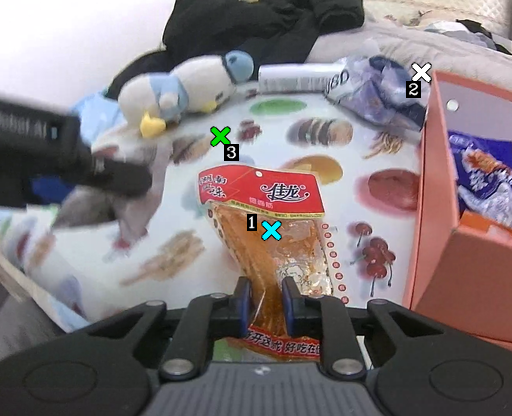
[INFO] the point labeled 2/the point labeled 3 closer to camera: the point labeled 3
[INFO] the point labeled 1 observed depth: 161 mm
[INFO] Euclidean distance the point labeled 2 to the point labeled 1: 657 mm
